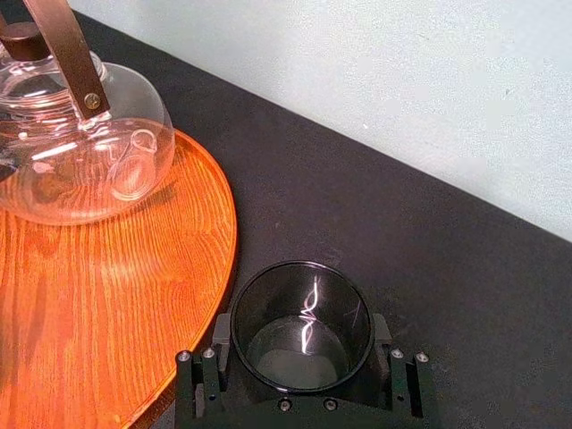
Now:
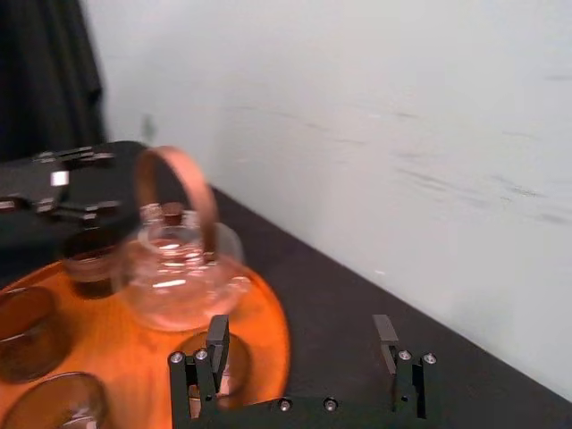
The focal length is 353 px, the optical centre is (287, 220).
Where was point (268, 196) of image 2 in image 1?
[212, 39]
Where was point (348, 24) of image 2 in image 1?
out of view
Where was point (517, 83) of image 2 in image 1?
out of view
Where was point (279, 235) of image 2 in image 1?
[232, 94]
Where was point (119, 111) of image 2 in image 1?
out of view
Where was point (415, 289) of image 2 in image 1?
[413, 145]
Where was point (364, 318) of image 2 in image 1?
[345, 188]
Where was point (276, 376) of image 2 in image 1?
[223, 272]
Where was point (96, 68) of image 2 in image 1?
out of view
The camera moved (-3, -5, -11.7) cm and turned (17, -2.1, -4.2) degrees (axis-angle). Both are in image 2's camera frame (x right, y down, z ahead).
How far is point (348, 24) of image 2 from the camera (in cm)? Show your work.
In image 1: out of view, so can't triangulate
Estimated depth: about 38.4 cm
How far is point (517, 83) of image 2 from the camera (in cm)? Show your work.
In image 1: out of view, so can't triangulate
Estimated depth: about 29.4 cm
